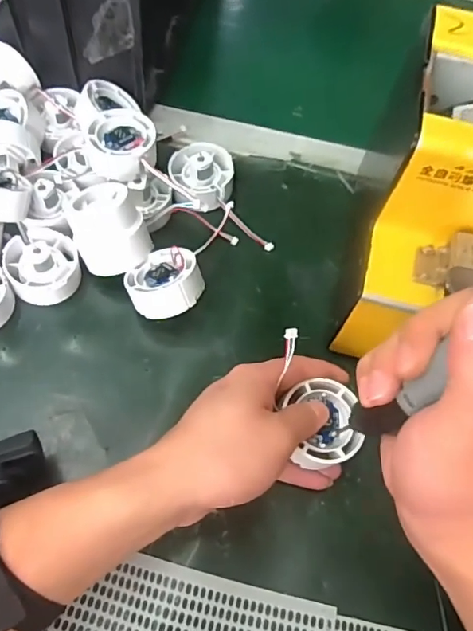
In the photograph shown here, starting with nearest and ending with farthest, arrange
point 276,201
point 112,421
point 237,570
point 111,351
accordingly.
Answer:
point 237,570
point 112,421
point 111,351
point 276,201

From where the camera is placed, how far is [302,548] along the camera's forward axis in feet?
0.98

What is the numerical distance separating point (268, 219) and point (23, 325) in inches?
8.55

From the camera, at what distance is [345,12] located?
4.392 feet

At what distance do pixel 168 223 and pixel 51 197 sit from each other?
9.6cm

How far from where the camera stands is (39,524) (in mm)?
224

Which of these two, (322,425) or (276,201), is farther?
(276,201)

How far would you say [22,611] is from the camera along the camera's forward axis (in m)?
0.21

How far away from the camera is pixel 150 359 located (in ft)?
1.15

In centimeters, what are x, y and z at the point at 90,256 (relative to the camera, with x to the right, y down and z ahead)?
(-11.3, -4.3, 37.8)

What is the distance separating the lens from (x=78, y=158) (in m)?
0.42

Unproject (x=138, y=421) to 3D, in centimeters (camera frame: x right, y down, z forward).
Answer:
(-6.6, 7.2, 32.0)

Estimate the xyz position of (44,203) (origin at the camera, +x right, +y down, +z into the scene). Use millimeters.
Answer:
(-153, -86, 392)

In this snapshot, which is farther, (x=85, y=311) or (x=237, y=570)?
(x=85, y=311)

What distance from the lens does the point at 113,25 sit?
0.42m

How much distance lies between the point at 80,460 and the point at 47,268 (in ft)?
0.48

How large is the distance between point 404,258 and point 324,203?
14.5 cm

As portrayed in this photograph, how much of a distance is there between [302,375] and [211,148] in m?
0.23

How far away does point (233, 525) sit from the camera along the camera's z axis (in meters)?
0.29

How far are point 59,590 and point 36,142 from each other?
34.5 cm

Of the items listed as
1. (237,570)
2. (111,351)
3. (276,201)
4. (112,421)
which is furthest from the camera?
(276,201)

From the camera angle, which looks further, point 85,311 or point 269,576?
point 85,311

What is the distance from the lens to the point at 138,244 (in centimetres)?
37.1
